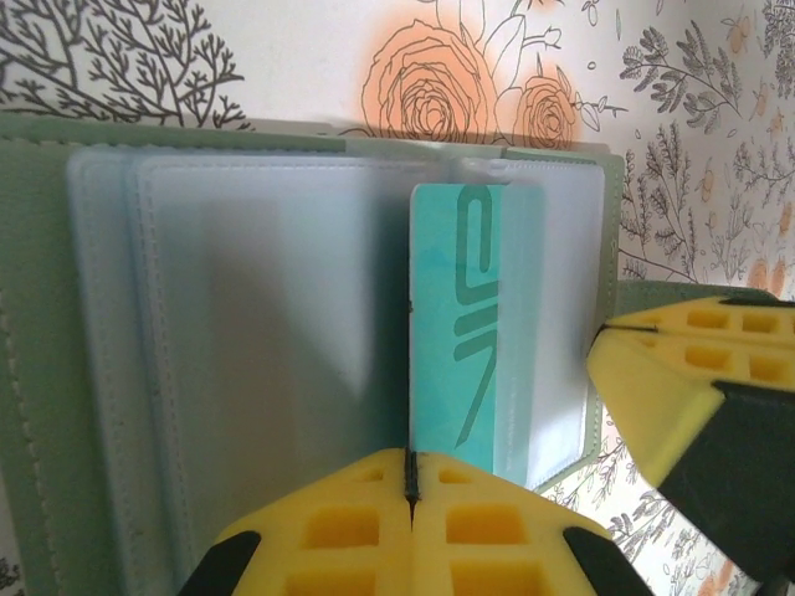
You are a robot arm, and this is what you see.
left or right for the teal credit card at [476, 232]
right
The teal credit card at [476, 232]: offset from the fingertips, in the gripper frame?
right: 1.4 cm, up: 4.0 cm, forward: 2.7 cm
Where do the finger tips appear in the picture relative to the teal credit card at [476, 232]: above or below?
below
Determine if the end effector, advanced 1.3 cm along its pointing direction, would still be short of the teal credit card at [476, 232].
yes
